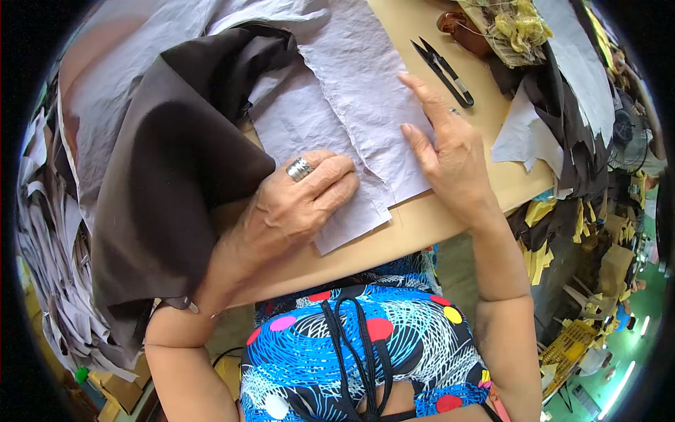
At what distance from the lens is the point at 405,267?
282mm

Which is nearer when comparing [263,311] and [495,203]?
[495,203]

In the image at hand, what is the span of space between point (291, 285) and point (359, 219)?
0.340ft

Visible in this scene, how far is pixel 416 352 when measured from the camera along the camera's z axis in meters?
0.155

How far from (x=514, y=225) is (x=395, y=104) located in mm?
764

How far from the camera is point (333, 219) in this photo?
0.206m

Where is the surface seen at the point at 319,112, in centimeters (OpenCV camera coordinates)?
(-2.3, -10.0, 17.9)

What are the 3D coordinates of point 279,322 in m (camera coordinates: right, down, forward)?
(-0.065, 0.101, 0.189)

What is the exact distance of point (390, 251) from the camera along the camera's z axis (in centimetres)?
22.1

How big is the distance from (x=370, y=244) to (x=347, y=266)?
34mm

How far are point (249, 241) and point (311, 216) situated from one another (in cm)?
5.7

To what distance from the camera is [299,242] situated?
6.50 inches

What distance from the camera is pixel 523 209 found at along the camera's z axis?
0.585m

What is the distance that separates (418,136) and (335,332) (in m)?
0.184

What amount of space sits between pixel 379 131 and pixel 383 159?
2.8 centimetres

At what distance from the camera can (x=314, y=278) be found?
0.736 ft

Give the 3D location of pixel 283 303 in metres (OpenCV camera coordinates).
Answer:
(-0.083, 0.110, 0.264)

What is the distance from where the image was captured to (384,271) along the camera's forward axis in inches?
10.60

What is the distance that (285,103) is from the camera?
6.92 inches
